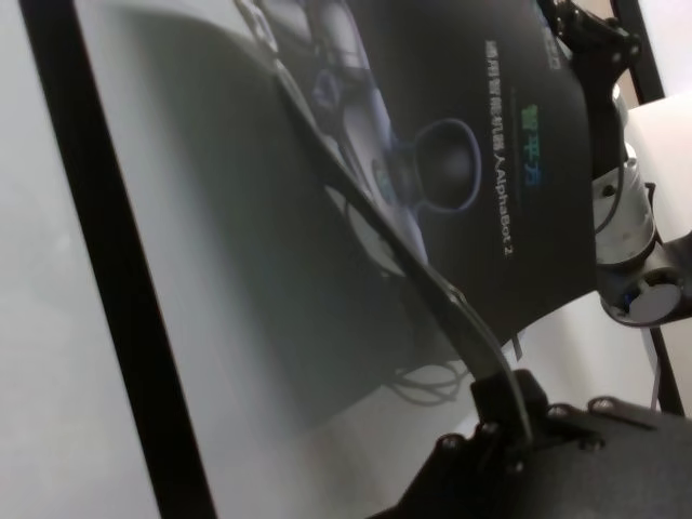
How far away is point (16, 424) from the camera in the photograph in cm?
13.9

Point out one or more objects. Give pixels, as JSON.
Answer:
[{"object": "poster", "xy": [476, 130]}]
